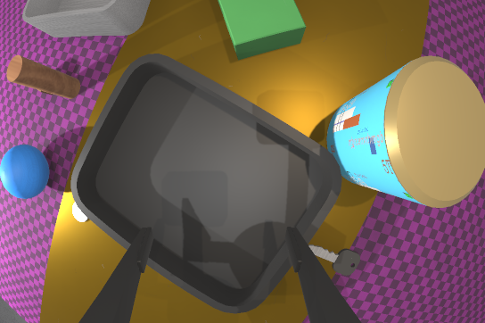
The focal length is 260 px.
Prompt: Is the key at (x=339, y=259) positioned to the left or right of the gripper in this frame?
Response: right

Prompt: How far off are the gripper fingertips from the can at (x=415, y=134)?
Response: 116 mm

Prompt: The gripper needs to line up with the ball; what side-to-side move does that take?
Response: 184 mm left

Prompt: the 3d offset from hand to the cylinder at (x=42, y=78) in hand frame
Response: 154 mm left, 88 mm up, 79 mm forward

